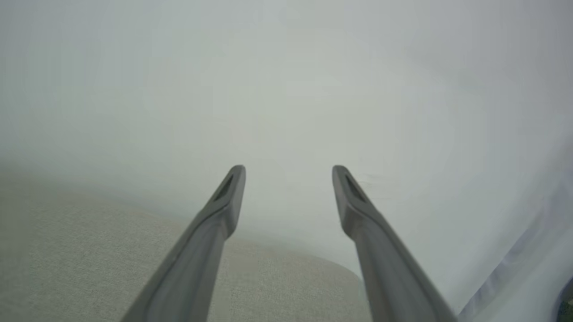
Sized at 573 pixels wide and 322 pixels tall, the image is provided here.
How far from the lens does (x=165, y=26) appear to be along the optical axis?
1.590 ft

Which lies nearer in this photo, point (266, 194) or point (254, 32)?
point (254, 32)

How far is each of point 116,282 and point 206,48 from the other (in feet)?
1.546

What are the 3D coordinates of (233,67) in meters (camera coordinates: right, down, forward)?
(-0.120, -0.209, 0.506)

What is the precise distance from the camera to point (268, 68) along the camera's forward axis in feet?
1.660

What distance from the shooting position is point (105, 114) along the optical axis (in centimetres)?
52.9

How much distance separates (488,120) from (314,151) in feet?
1.499

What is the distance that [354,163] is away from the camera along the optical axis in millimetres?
569

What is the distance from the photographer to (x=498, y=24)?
0.480 metres

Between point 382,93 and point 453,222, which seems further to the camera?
point 453,222

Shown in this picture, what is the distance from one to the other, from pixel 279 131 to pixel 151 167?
0.349 meters

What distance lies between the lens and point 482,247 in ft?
2.166

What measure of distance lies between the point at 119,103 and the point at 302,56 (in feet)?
1.494

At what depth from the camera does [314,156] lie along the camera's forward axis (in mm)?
563

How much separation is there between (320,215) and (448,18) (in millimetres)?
566

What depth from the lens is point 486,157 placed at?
57.4 cm

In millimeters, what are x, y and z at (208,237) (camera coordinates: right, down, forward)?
(-25, 26, 70)

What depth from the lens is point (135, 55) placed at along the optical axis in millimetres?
498

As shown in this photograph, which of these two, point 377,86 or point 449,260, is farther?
point 449,260

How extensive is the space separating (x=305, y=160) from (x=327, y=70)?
0.725 feet

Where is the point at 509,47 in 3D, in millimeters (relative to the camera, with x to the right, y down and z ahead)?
(538, -263, 493)
